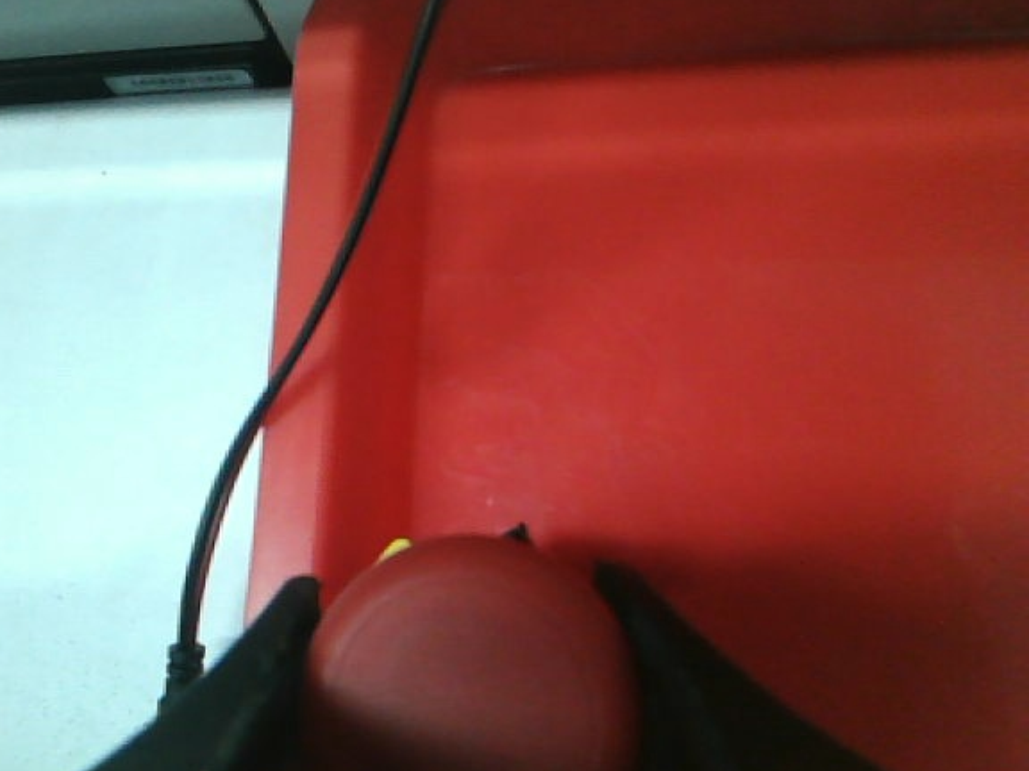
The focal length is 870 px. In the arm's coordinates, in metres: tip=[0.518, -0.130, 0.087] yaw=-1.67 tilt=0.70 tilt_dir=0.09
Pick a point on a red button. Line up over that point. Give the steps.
Red button: at (472, 689)
Going straight down, the gripper lands at: (468, 639)
Gap right in the image: about 0.005 m
Gap up in the image: about -0.007 m
Image right, in the arm's axes = (cos(yaw), sin(yaw)) = (cos(-1.67), sin(-1.67)) = (-0.099, -0.995)
Image up, in the arm's axes = (-sin(yaw), cos(yaw)) = (0.995, -0.099)
Move = gap right * image right + gap up * image up = 0.005 * (-0.099, -0.995) + (-0.007) * (0.995, -0.099) = (-0.007, -0.004) m
New position = tip + move = (0.518, -0.130) + (-0.007, -0.004) = (0.511, -0.134) m
Length of the move = sqrt((-0.007)^2 + (-0.004)^2) = 0.008 m
Lined up before moving (within 0.02 m)? 0.008 < 0.02, so yes
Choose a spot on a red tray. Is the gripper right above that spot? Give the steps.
Red tray: at (742, 350)
Going straight down, the gripper lands at: (468, 639)
Gap right in the image: about 0.051 m
Gap up in the image: about 0.059 m
Image right, in the arm's axes = (cos(yaw), sin(yaw)) = (cos(-1.67), sin(-1.67)) = (-0.099, -0.995)
Image up, in the arm's axes = (-sin(yaw), cos(yaw)) = (0.995, -0.099)
Move = gap right * image right + gap up * image up = 0.051 * (-0.099, -0.995) + 0.059 * (0.995, -0.099) = (0.054, -0.057) m
New position = tip + move = (0.518, -0.130) + (0.054, -0.057) = (0.572, -0.187) m
Length of the move = sqrt(0.054^2 + (-0.057)^2) = 0.079 m
Lined up (within 0.02 m)? 0.079 >= 0.02, so no
